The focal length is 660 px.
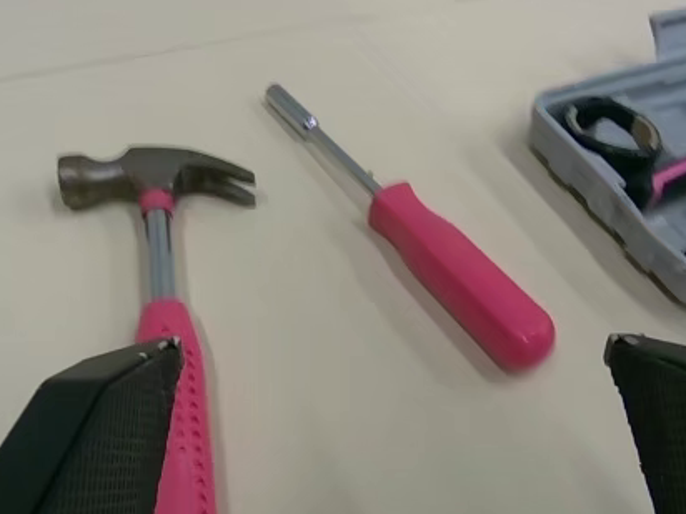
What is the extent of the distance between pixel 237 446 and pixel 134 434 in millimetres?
126

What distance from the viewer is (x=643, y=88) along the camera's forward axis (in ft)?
0.996

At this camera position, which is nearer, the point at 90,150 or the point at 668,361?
the point at 668,361

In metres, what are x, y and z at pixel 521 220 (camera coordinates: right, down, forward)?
(0.073, -0.015, 0.271)

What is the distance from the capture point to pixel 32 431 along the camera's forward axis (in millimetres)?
65

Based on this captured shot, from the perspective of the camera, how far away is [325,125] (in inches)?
11.82

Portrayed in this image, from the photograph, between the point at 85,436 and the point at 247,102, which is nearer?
the point at 85,436

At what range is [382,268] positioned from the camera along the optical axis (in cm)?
24.9

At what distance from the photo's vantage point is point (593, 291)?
0.807 feet

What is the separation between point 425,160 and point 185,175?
0.103 m

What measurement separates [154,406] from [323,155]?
20.9cm

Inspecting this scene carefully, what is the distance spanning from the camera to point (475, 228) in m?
0.263

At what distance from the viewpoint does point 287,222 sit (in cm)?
26.5

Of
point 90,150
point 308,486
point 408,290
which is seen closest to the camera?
point 308,486

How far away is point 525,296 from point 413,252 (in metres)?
0.042

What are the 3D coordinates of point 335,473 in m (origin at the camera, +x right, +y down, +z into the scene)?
(-0.003, 0.067, 0.197)

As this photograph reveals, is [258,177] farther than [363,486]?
Yes

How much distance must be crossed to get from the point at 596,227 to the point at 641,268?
2.5 centimetres

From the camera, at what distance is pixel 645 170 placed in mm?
261

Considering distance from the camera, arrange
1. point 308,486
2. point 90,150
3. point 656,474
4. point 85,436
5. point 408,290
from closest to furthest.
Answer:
point 85,436 < point 656,474 < point 308,486 < point 408,290 < point 90,150

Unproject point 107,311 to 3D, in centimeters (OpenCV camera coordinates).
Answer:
(-8.4, 2.0, 23.2)

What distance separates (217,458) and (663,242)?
0.563 feet

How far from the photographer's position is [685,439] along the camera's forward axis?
79mm
